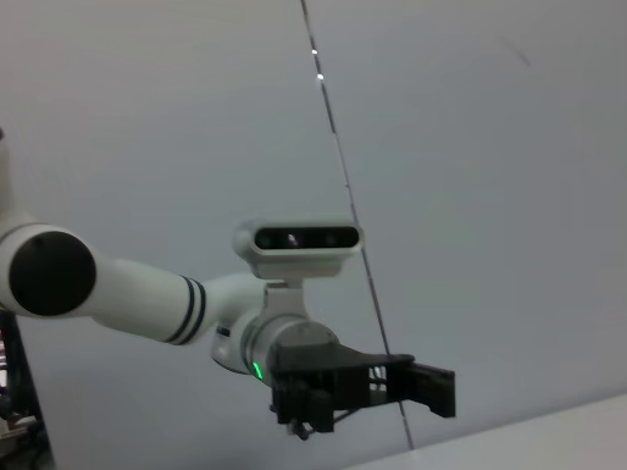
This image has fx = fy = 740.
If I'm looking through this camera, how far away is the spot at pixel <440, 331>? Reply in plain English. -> The camera is separated from the spot at pixel <440, 331> by 36.0 in.
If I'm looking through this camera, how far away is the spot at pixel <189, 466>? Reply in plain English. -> The camera is separated from the spot at pixel <189, 466> by 36.3 in.
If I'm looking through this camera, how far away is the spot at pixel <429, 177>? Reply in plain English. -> The camera is separated from the spot at pixel <429, 177> by 35.6 in.
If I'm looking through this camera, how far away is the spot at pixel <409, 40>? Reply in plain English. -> The camera is separated from the spot at pixel <409, 40> by 35.2 in.
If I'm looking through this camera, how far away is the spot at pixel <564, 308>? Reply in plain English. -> The camera is separated from the spot at pixel <564, 308> by 35.8 in.
